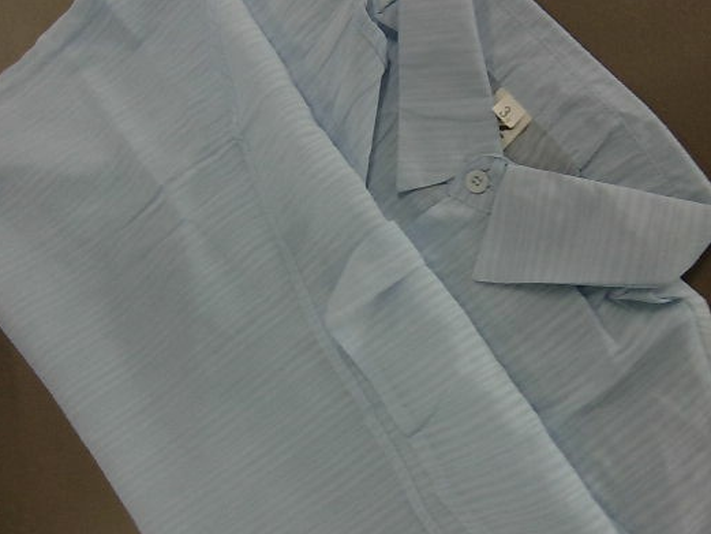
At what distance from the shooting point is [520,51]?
320mm

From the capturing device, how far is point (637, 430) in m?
0.294

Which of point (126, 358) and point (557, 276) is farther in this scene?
point (126, 358)

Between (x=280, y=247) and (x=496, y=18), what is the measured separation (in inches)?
6.66

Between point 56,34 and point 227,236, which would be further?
point 56,34

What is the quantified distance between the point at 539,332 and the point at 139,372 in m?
0.231

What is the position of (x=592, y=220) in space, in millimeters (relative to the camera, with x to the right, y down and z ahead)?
(114, -22, 297)

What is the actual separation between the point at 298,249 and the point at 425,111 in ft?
0.335

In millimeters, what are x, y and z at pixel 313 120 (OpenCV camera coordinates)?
(-23, -79, 342)

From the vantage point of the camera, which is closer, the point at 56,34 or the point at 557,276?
the point at 557,276

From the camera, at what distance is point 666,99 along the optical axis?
293 millimetres

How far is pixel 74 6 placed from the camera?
42.6cm

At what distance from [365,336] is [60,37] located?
30.1 centimetres

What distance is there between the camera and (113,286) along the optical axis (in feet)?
1.281

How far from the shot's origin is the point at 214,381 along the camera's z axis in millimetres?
365

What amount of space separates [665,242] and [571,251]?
42 mm

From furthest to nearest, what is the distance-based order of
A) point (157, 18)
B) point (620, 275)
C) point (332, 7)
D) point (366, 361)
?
1. point (157, 18)
2. point (332, 7)
3. point (366, 361)
4. point (620, 275)

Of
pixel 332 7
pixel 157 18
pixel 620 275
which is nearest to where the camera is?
pixel 620 275

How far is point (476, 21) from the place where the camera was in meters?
0.326

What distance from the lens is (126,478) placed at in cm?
36.7

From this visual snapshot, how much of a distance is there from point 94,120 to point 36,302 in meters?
0.120

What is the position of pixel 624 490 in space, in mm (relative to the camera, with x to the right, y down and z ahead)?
(128, 107, 295)

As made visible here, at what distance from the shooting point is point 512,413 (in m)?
0.281
